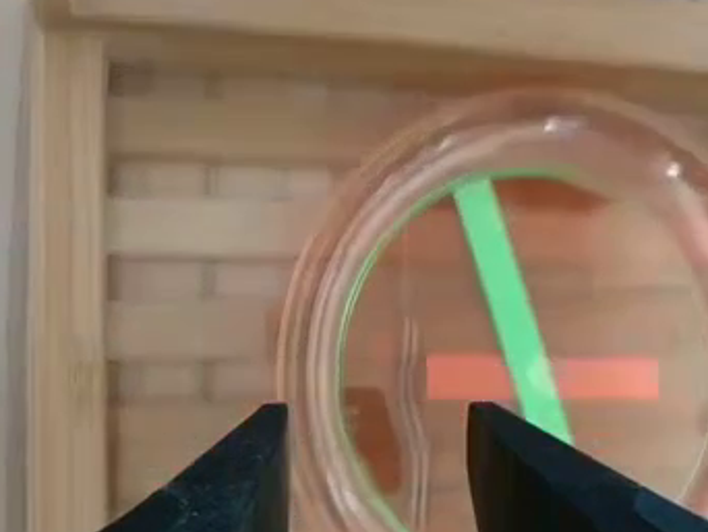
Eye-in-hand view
If this photo were rotated a quarter turn anticlockwise, which part would the red strip located at (605, 377) end up in, bottom or top?
(A) bottom
(B) top
B

If I draw an arrow from the gripper to the green strip located at (512, 309), does it point right or left?
(A) left
(B) right
B

Hooking the red strip located at (605, 377) and towing it rightward across the picture would take it which way, toward the centre or away from the centre?
(A) away from the centre
(B) toward the centre
A

